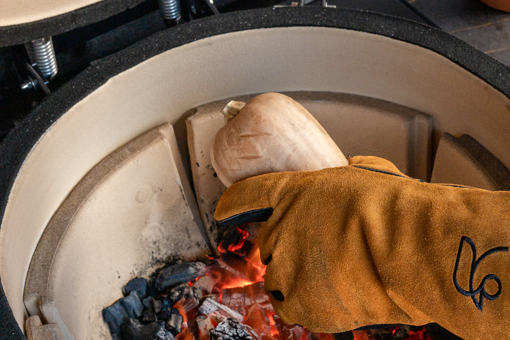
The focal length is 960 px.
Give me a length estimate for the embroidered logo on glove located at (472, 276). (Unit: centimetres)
The true length of the embroidered logo on glove located at (472, 276), not its pixel size, is 5.1 centimeters.
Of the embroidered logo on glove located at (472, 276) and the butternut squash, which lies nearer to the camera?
The embroidered logo on glove located at (472, 276) and the butternut squash differ in depth, and the closer of them is the embroidered logo on glove.
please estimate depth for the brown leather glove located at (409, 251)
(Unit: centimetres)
Seen from the camera, the brown leather glove located at (409, 251) lies at a depth of 72.2 centimeters.
